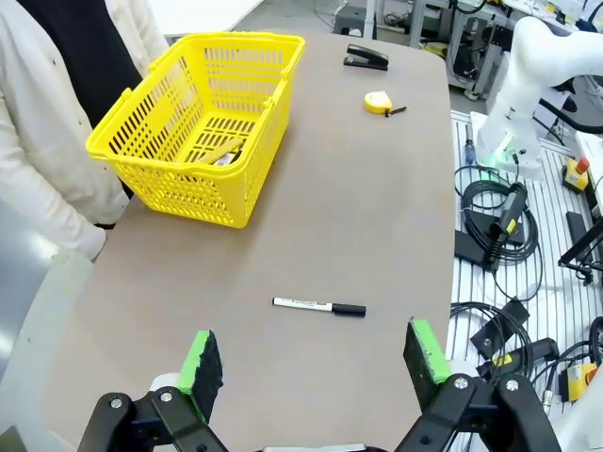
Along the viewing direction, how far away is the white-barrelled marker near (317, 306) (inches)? The white-barrelled marker near (317, 306) sits about 19.2 in away.
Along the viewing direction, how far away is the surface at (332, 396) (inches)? 16.7 in or so.
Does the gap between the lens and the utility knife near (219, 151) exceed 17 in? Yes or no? Yes
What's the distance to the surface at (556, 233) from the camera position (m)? Roughly 0.715 m from the viewpoint.
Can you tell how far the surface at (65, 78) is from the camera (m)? 0.433 m.
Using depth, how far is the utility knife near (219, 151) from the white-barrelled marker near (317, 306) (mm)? Close to 361 mm.
